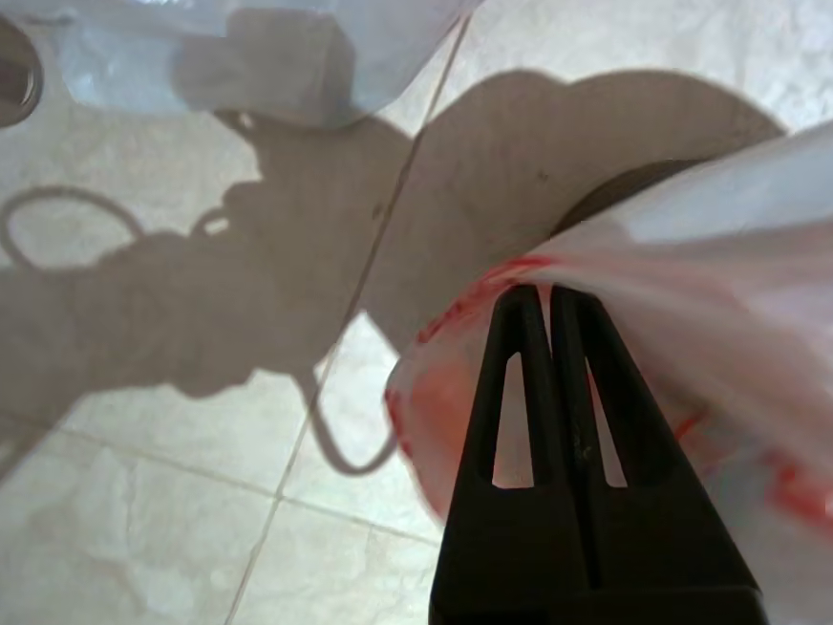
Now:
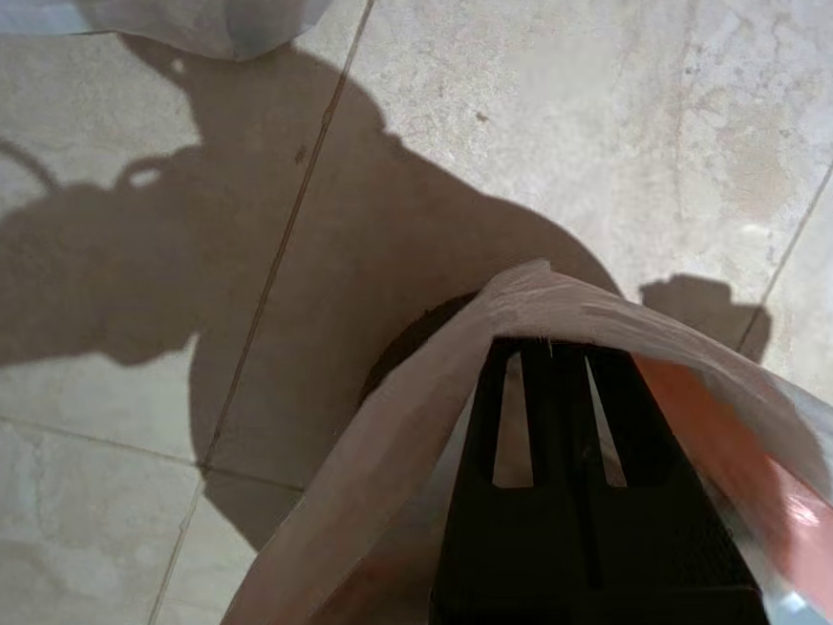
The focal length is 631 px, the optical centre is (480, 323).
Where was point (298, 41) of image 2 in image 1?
[381, 111]
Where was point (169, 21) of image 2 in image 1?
[275, 97]
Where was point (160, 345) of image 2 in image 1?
[245, 381]
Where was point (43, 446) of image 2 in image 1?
[136, 471]
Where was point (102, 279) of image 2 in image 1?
[198, 320]
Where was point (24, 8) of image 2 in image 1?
[161, 90]
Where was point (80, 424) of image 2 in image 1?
[170, 452]
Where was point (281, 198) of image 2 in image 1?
[358, 249]
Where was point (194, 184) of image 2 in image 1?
[283, 236]
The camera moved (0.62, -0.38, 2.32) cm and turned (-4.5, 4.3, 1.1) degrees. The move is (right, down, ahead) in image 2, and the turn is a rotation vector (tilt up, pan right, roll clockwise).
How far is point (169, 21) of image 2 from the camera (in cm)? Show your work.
Match in image 1: (275, 97)
Lens distortion: small
With the camera's turn undone = (275, 97) rotated by (4.5, -4.3, -1.1) degrees = (208, 37)
Shift in x = 208 - 169 = 39 px
Pixels from centre = 208 - 480 = -272 px
Depth = (focal length * move right - pixels from centre * move ahead) / shift = (631 * 0.62 - (-272) * 2.32) / 39 = (391.22 - (-631.04)) / 39 = 1022.26 / 39 = 26.2 cm
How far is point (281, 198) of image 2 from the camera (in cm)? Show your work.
Match in image 1: (358, 249)
Lens distortion: small
With the camera's turn undone = (358, 249) rotated by (4.5, -4.3, -1.1) degrees = (304, 199)
Shift in x = 304 - 281 = 23 px
Pixels from centre = 304 - 480 = -176 px
Depth = (focal length * move right - pixels from centre * move ahead) / shift = (631 * 0.62 - (-176) * 2.32) / 23 = (391.22 - (-408.32)) / 23 = 799.54 / 23 = 34.8 cm
